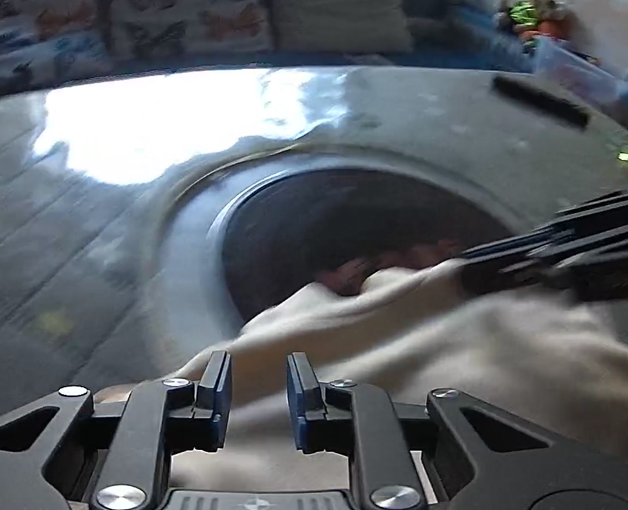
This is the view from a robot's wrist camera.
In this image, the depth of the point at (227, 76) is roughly 0.514 m.
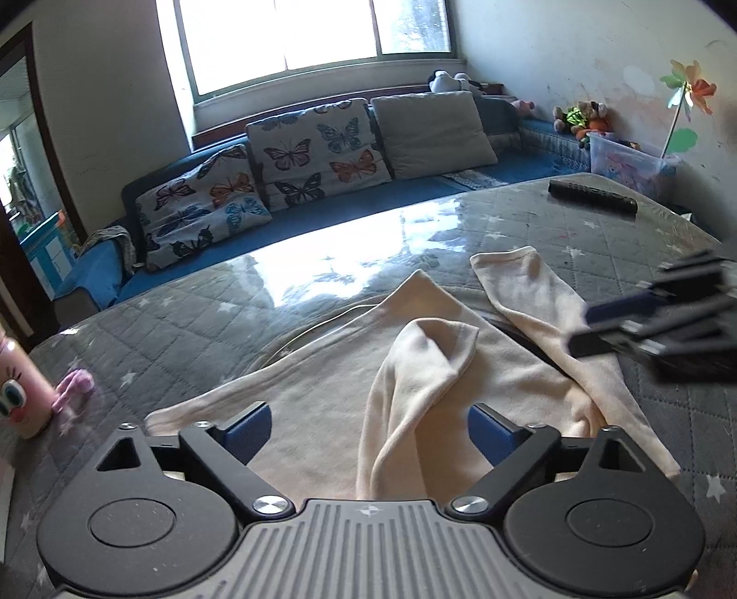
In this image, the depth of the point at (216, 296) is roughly 0.392 m.
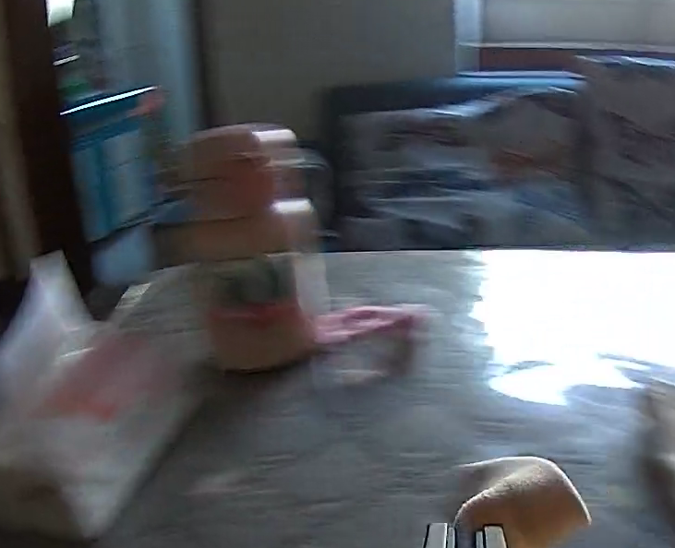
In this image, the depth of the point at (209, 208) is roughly 0.421 m.
